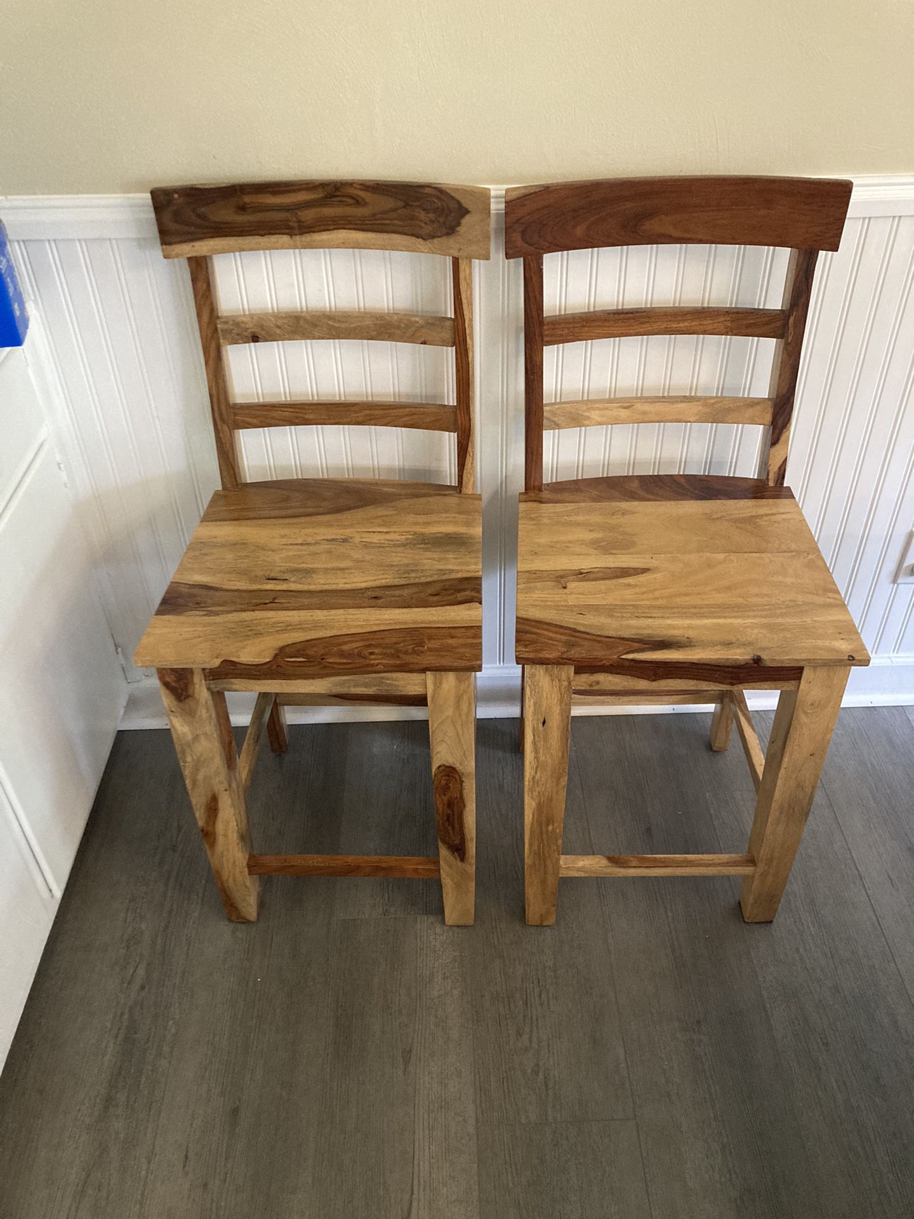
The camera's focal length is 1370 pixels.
(1) In this picture, how far from the camera is the horizontal slat at (323, 216)?
Solution: About 1.83 metres from the camera.
(2) In this picture, how far from the camera is the wooden bar stool at (324, 535)?
Solution: About 1.88 metres from the camera.
(3) In this picture, how far from the camera is the chair backrest at (670, 226)?
Solution: About 1.81 metres from the camera.
(4) In this picture, how far from the camera is the surface at (659, 526)?
Solution: About 1.88 metres from the camera.
